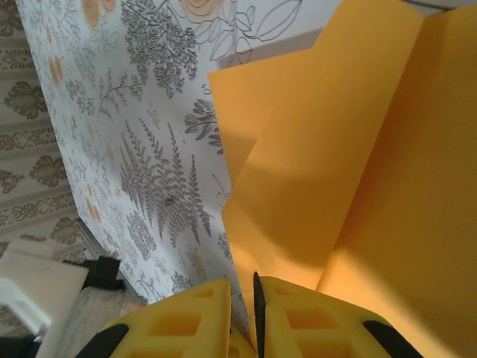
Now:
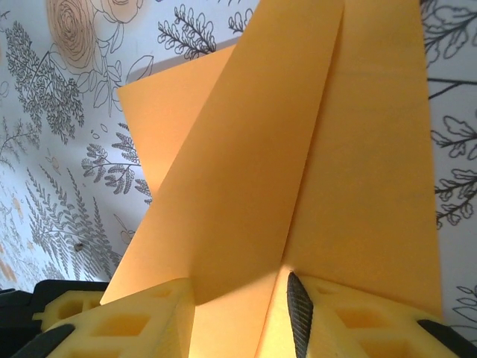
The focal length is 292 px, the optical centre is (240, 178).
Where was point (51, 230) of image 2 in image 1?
[140, 181]
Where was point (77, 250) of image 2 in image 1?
[165, 204]
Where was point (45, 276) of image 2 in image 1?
[128, 222]
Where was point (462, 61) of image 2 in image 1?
out of view
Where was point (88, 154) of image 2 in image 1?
[194, 109]
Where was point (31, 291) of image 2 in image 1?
[113, 232]
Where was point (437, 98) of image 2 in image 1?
out of view
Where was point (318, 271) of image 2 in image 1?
moved
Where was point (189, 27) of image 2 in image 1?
out of view
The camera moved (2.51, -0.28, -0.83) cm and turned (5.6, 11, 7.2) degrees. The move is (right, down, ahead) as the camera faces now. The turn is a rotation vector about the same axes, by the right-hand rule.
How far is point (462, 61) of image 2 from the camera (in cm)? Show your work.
In image 1: out of view, so can't triangulate
Depth by eye ≈ 5.3 cm
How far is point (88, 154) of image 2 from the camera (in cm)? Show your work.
In image 1: (194, 109)
Lens distortion: small
With the camera's turn undone = (194, 109) rotated by (-5.6, -11, -7.2) degrees = (128, 146)
Disparity in x = 128 - 88 = 40 px
Pixels from centre = 128 - 240 = -112 px
Depth = (focal length × move right - pixels from centre × move ahead) / disparity = (292 × 2.51 - (-112) × (-0.83)) / 40 = (732.92 - 92.96) / 40 = 639.96 / 40 = 16.0 cm
